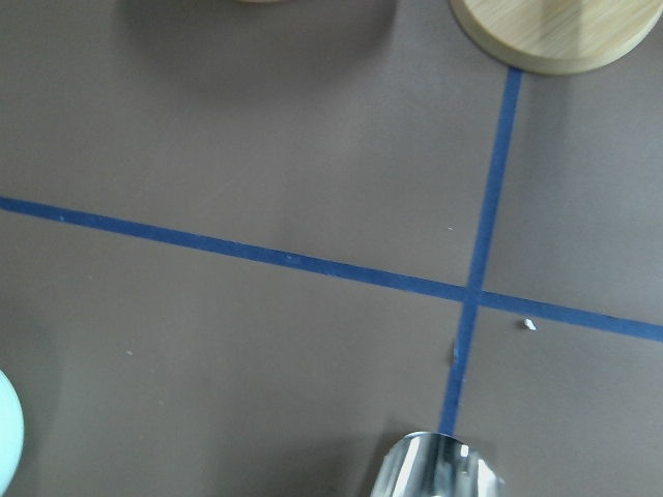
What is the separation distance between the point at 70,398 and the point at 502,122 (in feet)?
1.13

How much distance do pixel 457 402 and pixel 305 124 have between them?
0.21 m

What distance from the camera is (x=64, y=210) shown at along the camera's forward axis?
0.34 m

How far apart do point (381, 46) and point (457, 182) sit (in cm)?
11.0

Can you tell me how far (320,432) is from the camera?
30.7 centimetres

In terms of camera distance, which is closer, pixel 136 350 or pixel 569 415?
pixel 569 415

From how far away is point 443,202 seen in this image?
1.044 feet

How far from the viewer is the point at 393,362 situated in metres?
0.31

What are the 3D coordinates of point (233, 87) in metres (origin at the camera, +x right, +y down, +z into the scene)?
(-0.070, -0.113, 0.338)

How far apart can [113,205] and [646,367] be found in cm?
36.7

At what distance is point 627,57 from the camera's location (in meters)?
0.32

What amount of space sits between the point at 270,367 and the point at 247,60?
0.701 ft

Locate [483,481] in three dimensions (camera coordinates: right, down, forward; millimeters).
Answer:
(91, 142, 288)

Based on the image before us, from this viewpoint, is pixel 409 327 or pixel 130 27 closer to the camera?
pixel 409 327

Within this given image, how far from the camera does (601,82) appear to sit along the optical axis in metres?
0.32

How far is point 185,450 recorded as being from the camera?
0.31 meters

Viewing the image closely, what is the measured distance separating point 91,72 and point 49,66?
34 millimetres

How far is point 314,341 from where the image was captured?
1.031 ft

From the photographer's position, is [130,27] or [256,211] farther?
[130,27]

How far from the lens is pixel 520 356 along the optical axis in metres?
0.30

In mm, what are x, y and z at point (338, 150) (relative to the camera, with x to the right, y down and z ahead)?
(4, -66, 328)
